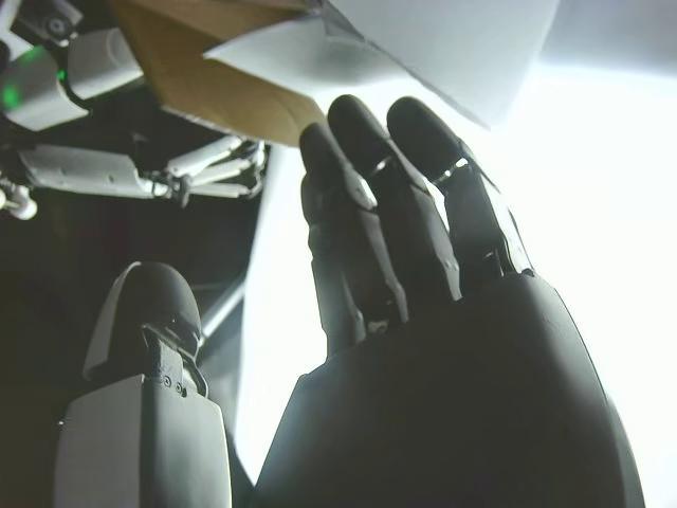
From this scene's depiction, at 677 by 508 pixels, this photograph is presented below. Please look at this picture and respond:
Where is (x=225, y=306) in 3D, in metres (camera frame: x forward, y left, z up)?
(0.560, 0.219, -0.058)

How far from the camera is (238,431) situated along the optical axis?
65.8 cm

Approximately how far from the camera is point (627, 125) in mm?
243

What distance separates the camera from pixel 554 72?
26.9 cm

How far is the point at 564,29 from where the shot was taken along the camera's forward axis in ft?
0.855

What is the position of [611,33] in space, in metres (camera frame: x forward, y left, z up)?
(0.242, -0.177, 0.168)

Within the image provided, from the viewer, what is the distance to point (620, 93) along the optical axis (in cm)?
24.3

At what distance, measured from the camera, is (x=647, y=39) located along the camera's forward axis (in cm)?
22.9

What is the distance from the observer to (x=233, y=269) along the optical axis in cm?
57.2

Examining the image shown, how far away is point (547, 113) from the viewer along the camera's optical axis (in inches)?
11.02

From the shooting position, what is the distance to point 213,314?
1.796 ft
